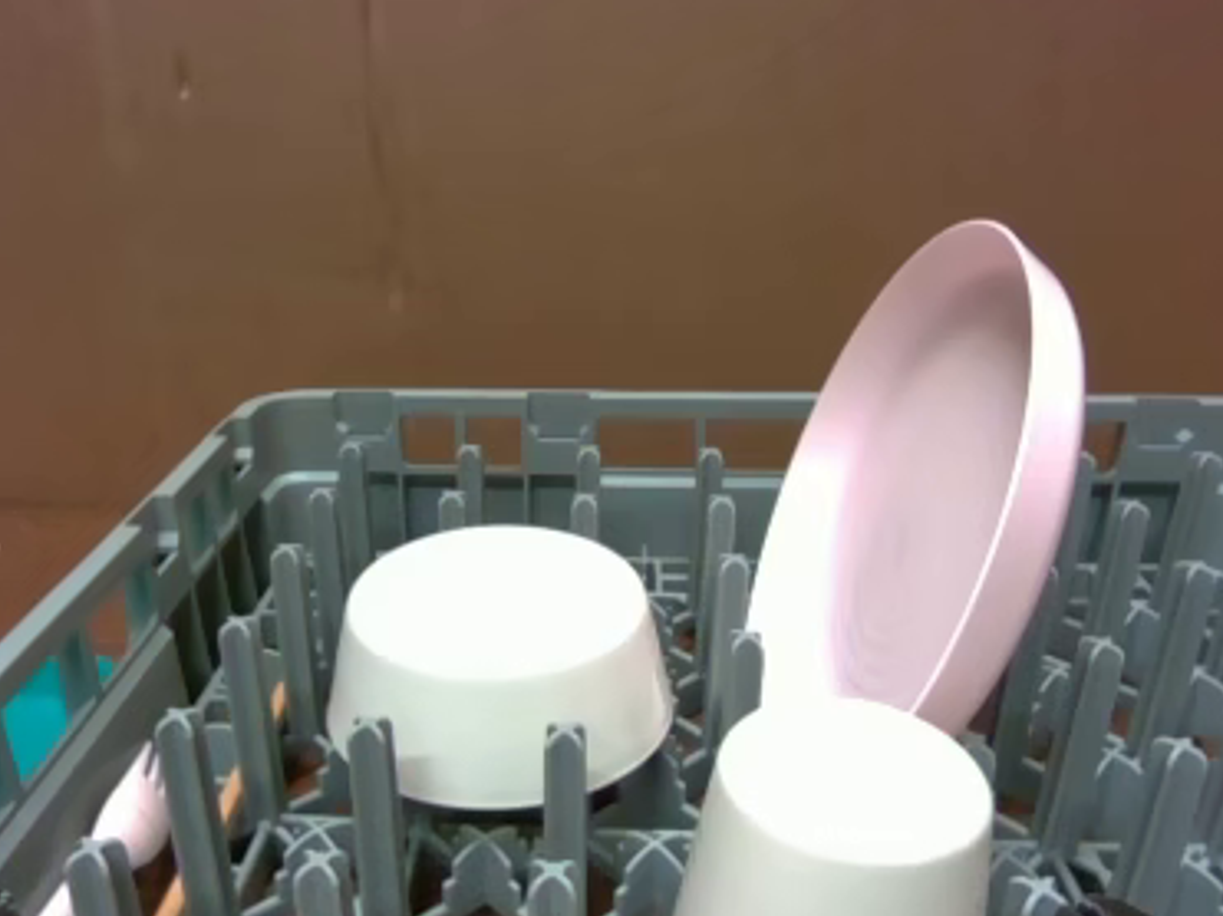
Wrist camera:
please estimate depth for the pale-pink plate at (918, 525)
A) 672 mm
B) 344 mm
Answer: B
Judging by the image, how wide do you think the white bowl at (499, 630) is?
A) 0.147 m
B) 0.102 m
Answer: B
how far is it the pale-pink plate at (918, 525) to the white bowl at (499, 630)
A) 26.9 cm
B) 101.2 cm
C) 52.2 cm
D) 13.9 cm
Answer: D
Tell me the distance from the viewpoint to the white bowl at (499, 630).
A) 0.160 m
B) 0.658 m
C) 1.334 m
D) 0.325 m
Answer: D
